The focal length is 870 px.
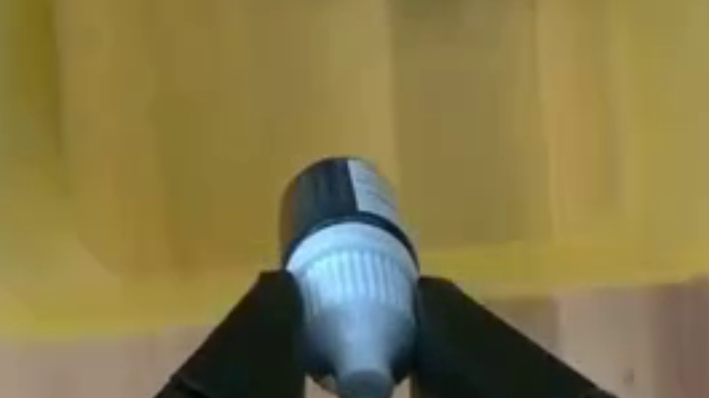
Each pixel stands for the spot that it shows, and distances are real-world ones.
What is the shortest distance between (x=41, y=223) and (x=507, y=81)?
0.145 meters

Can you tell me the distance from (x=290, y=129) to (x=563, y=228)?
0.281 ft

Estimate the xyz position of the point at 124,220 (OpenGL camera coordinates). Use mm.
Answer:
(-71, -7, -262)

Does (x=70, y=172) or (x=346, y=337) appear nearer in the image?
(x=346, y=337)

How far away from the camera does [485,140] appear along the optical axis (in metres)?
0.259

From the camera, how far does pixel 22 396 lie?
0.264 metres

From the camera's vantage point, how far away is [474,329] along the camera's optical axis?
9.1 cm

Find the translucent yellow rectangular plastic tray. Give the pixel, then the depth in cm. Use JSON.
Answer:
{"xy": [587, 166], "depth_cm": 25.8}

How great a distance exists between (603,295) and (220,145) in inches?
4.77

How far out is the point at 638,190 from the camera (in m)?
0.258

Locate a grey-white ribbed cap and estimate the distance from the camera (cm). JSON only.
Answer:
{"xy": [351, 279], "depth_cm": 10.2}

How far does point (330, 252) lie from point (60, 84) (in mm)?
186

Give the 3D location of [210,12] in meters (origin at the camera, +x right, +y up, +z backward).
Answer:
(-0.045, 0.057, -0.262)

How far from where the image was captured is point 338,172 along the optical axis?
0.127 m

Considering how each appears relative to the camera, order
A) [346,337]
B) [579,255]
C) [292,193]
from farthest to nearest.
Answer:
[579,255], [292,193], [346,337]

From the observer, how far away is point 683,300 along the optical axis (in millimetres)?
257

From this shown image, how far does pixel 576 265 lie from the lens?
0.246 metres

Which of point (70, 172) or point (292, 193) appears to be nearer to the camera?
point (292, 193)

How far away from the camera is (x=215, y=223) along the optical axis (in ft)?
0.858
